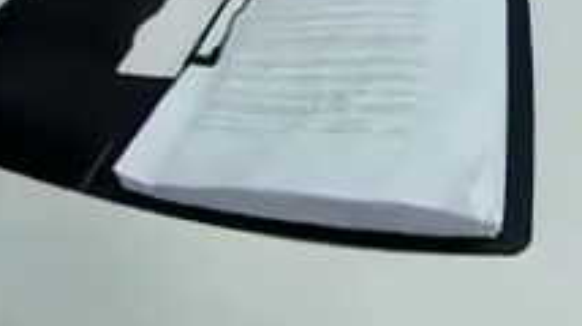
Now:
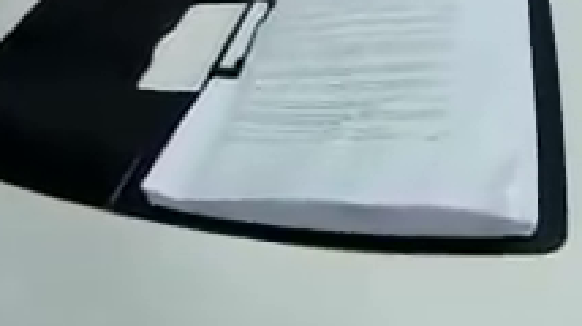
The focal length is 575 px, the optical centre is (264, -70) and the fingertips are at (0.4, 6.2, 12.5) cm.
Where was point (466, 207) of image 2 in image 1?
[432, 204]
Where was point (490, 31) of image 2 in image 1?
[467, 28]
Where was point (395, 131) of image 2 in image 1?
[366, 125]
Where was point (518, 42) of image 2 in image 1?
[494, 39]
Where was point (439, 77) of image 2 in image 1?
[413, 72]
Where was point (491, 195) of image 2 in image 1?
[457, 193]
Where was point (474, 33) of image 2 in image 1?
[451, 30]
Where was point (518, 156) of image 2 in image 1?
[486, 154]
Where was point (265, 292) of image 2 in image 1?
[239, 282]
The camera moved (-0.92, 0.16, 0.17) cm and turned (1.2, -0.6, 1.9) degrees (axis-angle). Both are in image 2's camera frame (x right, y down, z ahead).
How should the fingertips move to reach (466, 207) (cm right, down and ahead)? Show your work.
Same point in image 1: (432, 204)
Lens distortion: too large to triangulate
Depth by eye: about 23.4 cm
Right of the camera: about 9.4 cm
Down from the camera: about 12.9 cm
Offset = (right, down, depth) - fingertips = (9.4, 12.9, 23.4) - (0.4, 6.2, 12.5) = (9.0, 6.7, 10.9) cm
Between the fingers? no
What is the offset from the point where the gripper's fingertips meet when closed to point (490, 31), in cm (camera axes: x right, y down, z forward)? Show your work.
Same point in image 1: (467, 28)
Lens distortion: too large to triangulate
Depth by eye: about 34.6 cm
Right of the camera: about 14.5 cm
Down from the camera: about 6.5 cm
Offset = (right, down, depth) - fingertips = (14.5, 6.5, 34.6) - (0.4, 6.2, 12.5) = (14.1, 0.3, 22.1) cm
Between the fingers? no
